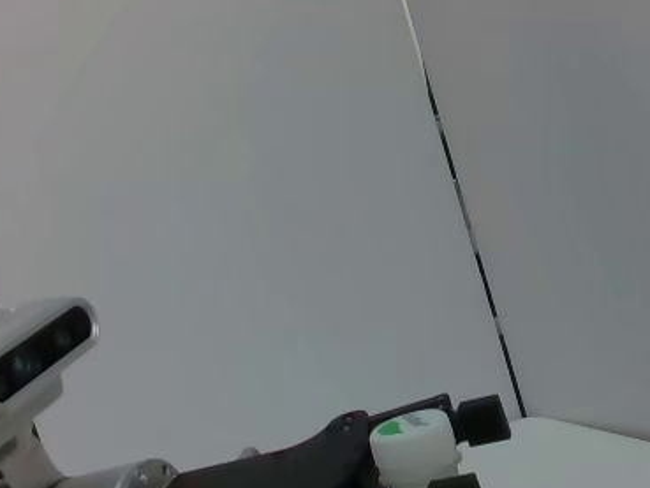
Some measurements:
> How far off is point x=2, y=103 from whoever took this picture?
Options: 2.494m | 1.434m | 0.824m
0.824m
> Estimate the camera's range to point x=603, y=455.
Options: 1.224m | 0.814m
0.814m
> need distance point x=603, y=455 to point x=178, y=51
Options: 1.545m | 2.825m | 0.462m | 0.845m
0.462m
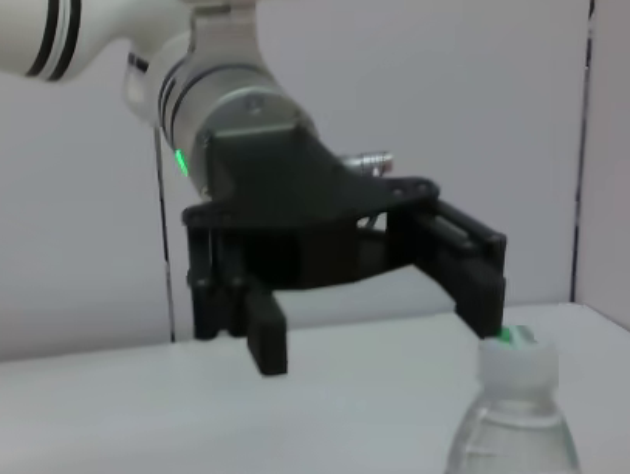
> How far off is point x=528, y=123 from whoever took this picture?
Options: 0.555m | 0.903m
0.903m
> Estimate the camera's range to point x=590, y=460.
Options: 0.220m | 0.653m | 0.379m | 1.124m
0.653m
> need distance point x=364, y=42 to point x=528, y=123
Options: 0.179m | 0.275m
0.179m
